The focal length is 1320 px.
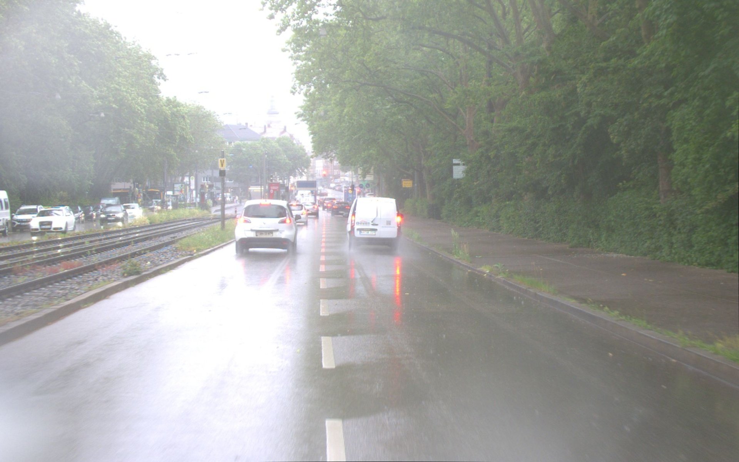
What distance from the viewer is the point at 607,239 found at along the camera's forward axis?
39174mm

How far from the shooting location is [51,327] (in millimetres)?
16037

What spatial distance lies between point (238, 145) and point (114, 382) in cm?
4342

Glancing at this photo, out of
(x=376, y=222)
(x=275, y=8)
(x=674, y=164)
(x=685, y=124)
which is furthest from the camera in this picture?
(x=275, y=8)

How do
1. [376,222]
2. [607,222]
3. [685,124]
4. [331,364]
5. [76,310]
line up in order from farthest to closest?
[376,222], [607,222], [685,124], [76,310], [331,364]

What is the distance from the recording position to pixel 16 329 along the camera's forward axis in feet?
48.6

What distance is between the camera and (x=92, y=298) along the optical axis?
19.9 metres

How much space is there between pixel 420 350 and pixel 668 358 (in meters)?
2.66

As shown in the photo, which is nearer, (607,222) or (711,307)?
(711,307)

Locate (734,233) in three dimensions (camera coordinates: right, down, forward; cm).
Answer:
(721, 14, 2585)

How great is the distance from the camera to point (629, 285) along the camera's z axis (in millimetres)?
23141

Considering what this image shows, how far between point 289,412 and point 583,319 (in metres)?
9.28

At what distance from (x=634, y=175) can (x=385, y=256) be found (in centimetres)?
891

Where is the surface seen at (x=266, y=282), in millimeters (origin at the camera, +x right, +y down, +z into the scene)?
(-2969, 1653, 38822)

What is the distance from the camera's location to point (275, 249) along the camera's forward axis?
38.8 metres

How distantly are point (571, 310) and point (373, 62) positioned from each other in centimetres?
5254

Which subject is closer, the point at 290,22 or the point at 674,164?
the point at 674,164

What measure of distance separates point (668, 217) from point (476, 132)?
44826 millimetres

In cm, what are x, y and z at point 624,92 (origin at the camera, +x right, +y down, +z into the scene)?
(654, -339, 3356)

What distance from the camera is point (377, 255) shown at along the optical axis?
37532 mm

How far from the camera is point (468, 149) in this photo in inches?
3124

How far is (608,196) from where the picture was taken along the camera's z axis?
126 feet
